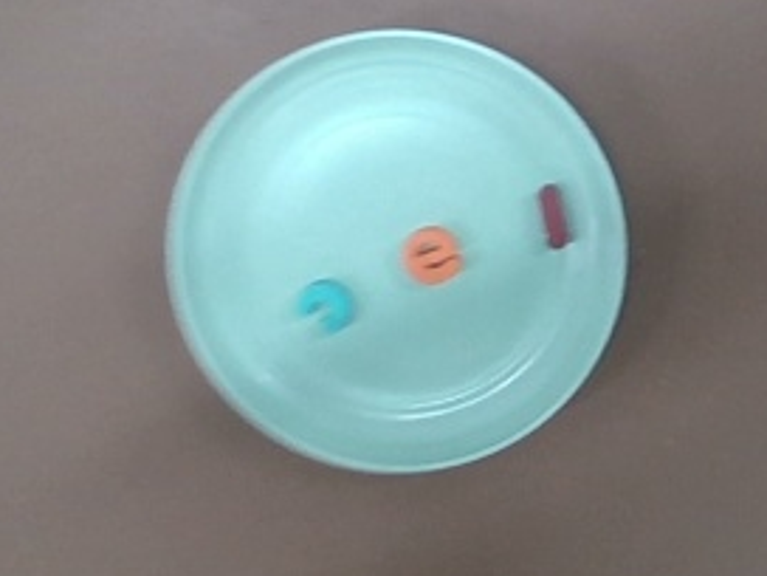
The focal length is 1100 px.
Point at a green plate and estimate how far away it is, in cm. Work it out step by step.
Location: (390, 348)
Edges: (167, 251), (624, 251)
Apparent size = 624 − 167 = 457 px
True size ≈ 19.9 cm
Distance from the camera = focal length × true size / apparent size = 1100 × 19.9 / 457 = 47.9 cm
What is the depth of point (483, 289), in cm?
49.5
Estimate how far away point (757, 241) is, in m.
0.494
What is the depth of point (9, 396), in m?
0.520
